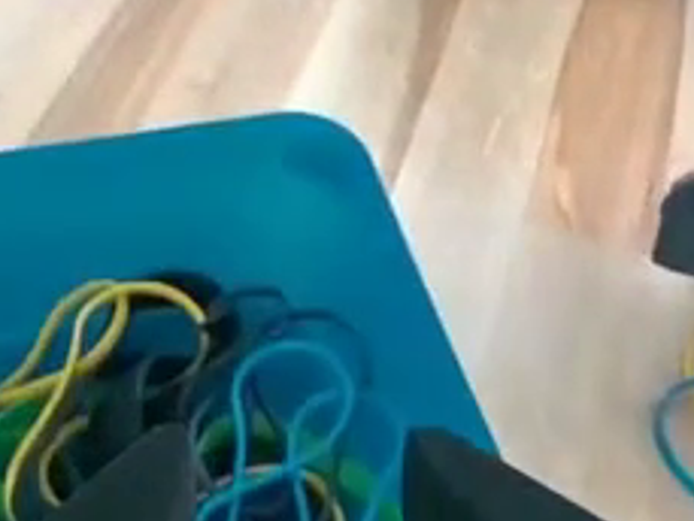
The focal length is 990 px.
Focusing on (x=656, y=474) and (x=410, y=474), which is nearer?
(x=410, y=474)

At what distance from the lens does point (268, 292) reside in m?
0.273

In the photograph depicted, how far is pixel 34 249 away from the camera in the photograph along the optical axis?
0.845 feet

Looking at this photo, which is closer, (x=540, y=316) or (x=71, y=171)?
(x=71, y=171)

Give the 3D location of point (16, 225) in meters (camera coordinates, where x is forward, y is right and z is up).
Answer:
(0.249, -0.086, 0.009)

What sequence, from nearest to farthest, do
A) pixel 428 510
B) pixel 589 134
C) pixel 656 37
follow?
1. pixel 428 510
2. pixel 589 134
3. pixel 656 37

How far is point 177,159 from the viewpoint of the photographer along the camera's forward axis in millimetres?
251

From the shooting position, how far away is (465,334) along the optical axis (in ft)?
0.994

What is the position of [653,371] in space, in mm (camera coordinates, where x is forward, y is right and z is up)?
(303, 89, -33)

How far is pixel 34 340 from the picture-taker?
27.6 centimetres

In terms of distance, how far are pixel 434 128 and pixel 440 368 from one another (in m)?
0.156

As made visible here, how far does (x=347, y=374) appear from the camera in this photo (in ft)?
0.811

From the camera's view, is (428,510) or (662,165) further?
(662,165)

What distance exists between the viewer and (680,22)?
0.416 meters

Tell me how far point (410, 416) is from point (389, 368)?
1.4cm

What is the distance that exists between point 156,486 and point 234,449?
147 mm

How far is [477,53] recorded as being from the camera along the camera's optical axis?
0.389 meters

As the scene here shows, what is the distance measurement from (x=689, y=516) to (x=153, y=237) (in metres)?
0.163

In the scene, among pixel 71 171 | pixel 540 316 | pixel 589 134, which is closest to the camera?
pixel 71 171

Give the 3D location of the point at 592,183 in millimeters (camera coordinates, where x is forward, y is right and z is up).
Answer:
(351, 82, 26)

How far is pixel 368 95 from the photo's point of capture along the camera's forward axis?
1.205 feet

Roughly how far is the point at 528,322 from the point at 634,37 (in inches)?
6.05

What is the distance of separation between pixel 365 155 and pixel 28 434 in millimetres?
108
